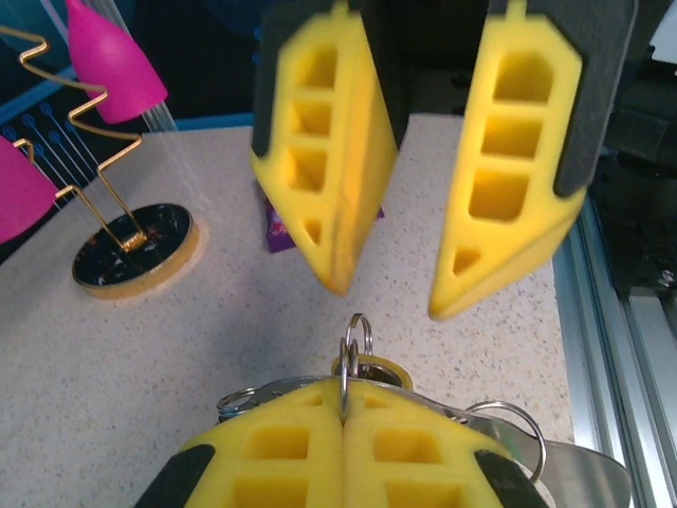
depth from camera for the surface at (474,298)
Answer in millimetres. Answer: 90 millimetres
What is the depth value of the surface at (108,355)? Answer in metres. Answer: 0.413 metres
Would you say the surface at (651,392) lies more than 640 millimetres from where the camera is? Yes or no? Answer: no
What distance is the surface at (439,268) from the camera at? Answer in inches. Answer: 3.4 inches
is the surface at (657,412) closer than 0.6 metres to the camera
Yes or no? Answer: yes
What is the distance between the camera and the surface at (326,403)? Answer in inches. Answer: 3.1 inches
